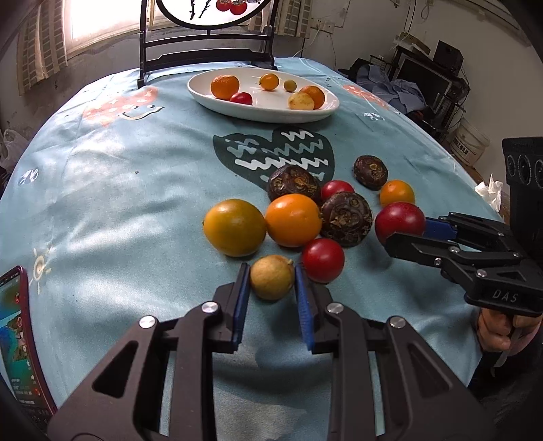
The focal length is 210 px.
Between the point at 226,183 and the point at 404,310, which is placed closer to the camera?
the point at 404,310

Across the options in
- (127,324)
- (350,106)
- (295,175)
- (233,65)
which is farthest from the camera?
(233,65)

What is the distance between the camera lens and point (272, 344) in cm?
10.7

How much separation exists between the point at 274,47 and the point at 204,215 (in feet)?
4.052

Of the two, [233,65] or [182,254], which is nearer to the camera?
[182,254]

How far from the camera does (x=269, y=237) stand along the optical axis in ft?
0.477

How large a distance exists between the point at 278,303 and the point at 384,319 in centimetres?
8.2

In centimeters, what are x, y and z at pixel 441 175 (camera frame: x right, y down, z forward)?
(29.0, -6.8, 26.3)

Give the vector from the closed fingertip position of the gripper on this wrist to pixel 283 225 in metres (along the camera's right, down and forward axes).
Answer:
(0.008, -0.028, 0.004)

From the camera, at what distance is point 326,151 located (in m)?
0.249

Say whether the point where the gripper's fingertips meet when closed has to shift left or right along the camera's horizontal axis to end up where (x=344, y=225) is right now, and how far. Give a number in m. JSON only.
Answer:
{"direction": "right", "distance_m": 0.053}

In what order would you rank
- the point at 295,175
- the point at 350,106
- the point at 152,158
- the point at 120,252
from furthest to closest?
the point at 350,106 > the point at 152,158 > the point at 295,175 > the point at 120,252

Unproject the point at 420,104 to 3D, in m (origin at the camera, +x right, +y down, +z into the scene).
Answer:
(0.870, -0.646, 0.856)

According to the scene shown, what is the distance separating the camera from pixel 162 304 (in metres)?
0.110

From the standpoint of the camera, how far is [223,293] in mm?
93

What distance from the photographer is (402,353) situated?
48mm

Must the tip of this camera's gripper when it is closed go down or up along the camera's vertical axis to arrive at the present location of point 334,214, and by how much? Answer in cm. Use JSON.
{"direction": "up", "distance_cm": 3.5}

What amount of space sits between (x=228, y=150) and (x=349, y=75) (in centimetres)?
131.9

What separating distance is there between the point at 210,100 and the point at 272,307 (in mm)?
238

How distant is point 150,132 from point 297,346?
0.277 meters

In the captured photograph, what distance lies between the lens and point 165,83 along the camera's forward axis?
0.329 m

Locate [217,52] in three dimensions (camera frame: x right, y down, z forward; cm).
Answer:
(-14.3, -43.2, 41.7)

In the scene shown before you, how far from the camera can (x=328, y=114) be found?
0.852 ft

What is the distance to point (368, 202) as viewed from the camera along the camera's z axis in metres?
0.203

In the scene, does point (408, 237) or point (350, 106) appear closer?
point (408, 237)

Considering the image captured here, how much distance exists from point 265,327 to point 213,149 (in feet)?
0.590

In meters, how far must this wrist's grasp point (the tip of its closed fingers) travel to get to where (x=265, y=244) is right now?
0.027
